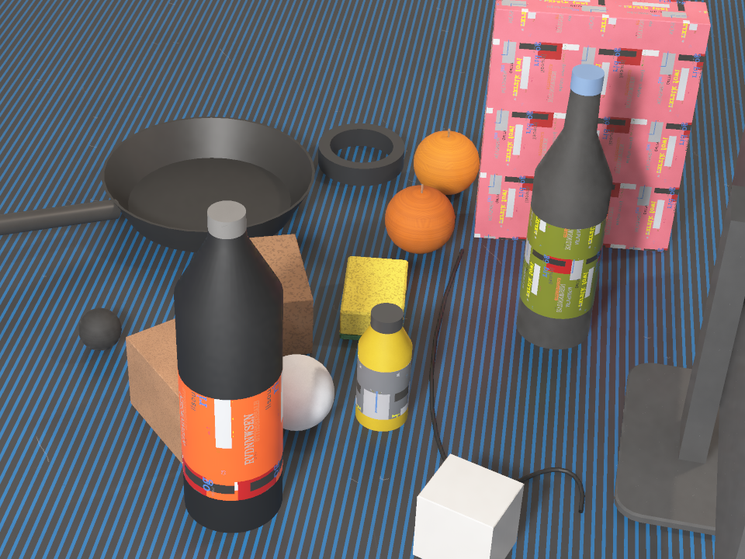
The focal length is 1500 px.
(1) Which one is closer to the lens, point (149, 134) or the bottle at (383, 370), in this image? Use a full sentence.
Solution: Of point (149, 134) and the bottle at (383, 370), the lower depth value goes to the bottle at (383, 370).
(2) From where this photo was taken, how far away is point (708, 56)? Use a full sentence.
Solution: From the viewpoint of this photo, point (708, 56) is 205cm away.
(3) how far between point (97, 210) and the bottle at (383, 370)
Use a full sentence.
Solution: The 3D distance between point (97, 210) and the bottle at (383, 370) comes to 42cm.
